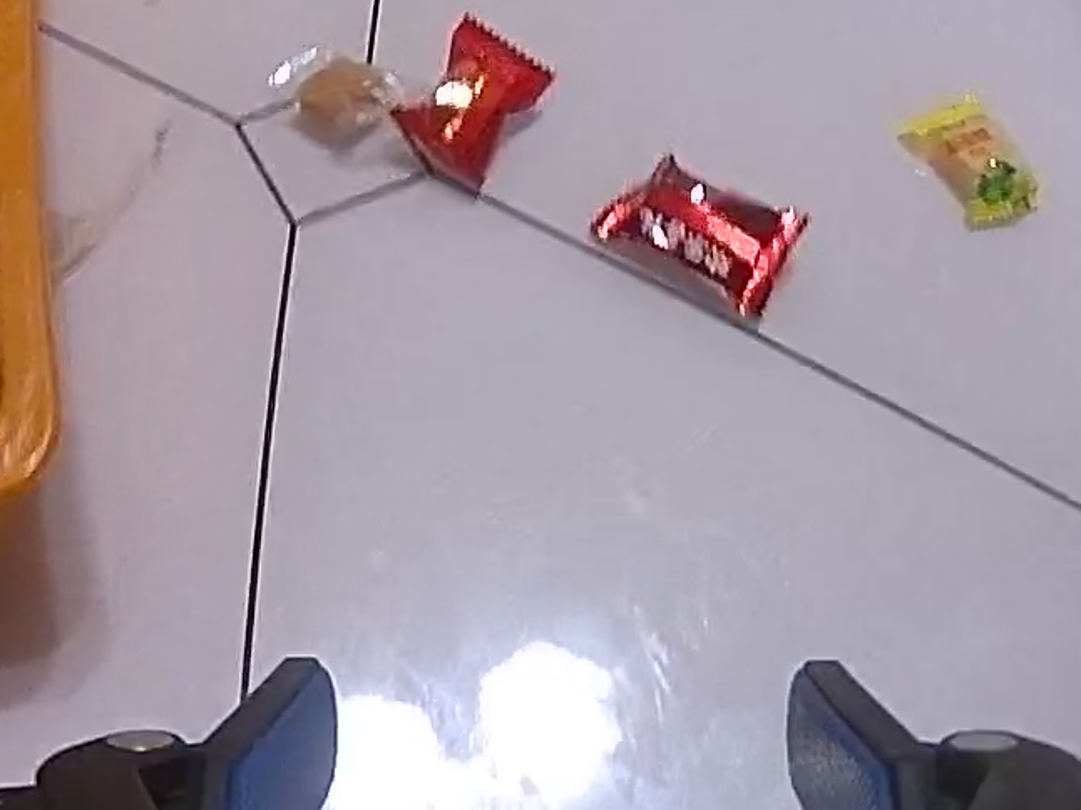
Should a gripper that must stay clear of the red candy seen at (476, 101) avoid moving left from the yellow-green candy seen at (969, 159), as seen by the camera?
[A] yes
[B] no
[A] yes

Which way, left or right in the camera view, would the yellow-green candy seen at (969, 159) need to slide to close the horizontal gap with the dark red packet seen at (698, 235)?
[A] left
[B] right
[A] left

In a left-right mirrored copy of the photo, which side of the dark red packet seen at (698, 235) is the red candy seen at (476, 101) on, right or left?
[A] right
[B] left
[A] right

